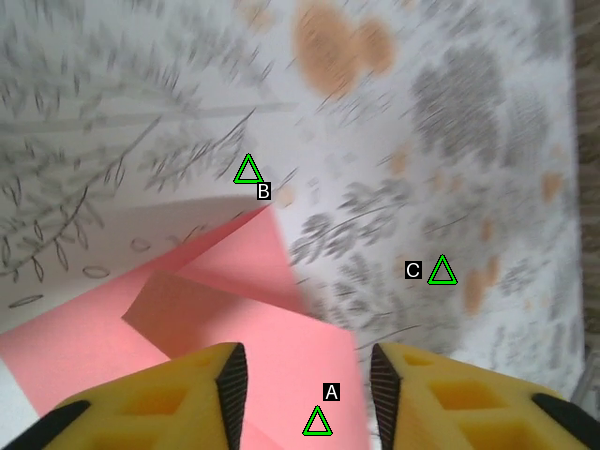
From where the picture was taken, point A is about 178 millimeters away.
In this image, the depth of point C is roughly 260 millimeters.
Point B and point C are 173 millimeters apart.
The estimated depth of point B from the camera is 151 millimeters.
